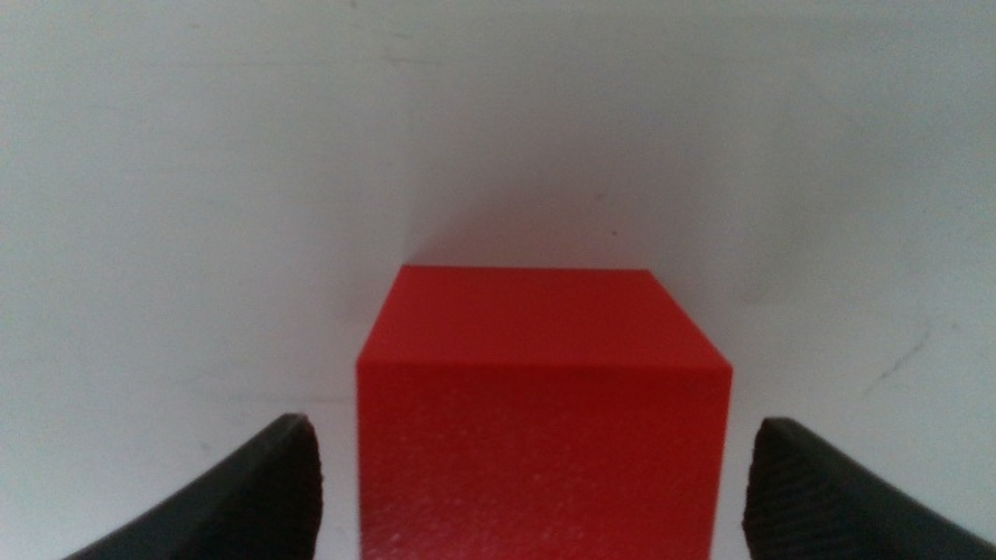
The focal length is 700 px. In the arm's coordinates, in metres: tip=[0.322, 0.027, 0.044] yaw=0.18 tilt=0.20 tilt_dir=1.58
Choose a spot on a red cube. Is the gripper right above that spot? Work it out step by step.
Red cube: at (545, 375)
Spot straight below the gripper: (531, 473)
Offset right in the picture ≈ -0.001 m
Offset up in the picture ≈ 0.025 m
Picture right, in the arm's axes = (cos(yaw), sin(yaw)) = (cos(0.18), sin(0.18)) = (0.984, 0.179)
Picture up, in the arm's axes = (-sin(yaw), cos(yaw)) = (-0.179, 0.984)
Move = offset right · picture right + offset up · picture up = -0.001 · (0.984, 0.179) + 0.025 · (-0.179, 0.984) = (-0.005, 0.024) m
New position = tip + move = (0.322, 0.027) + (-0.005, 0.024) = (0.317, 0.051) m
Length of the move = √((-0.005)² + 0.024²) = 0.025 m
Lined up (within 0.02 m)? 0.025 ≥ 0.02, so no
